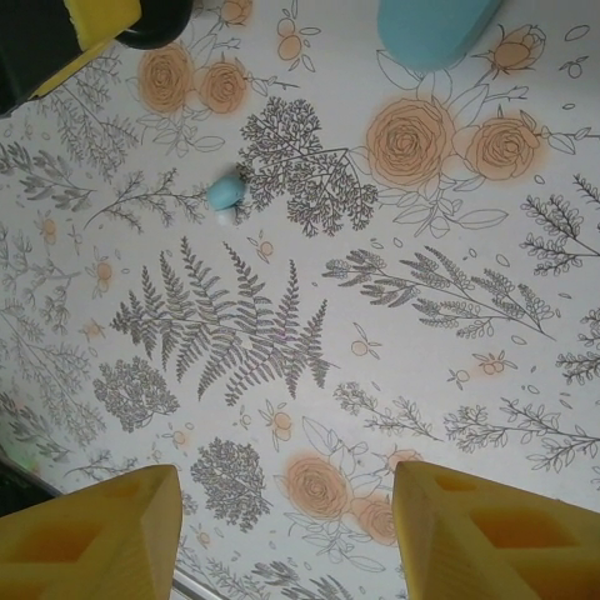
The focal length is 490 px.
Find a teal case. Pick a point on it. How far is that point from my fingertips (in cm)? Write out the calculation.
Where the fingertips would meet: pixel (287, 485), depth ≈ 9.3 cm
Teal case: pixel (434, 25), depth ≈ 19.2 cm
Forward = object depth - fingertip depth = 19.2 - 9.3 = 9.9 cm
Right of the fingertips ≈ 6.0 cm
Down from the fingertips ≈ -14.4 cm
Straight-line distance = √(forward² + right² + down²) = √(9.9² + 6.0² + (-14.4)²) = 18.5 cm
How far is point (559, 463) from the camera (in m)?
0.221
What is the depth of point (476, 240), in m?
0.221
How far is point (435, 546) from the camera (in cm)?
7.1
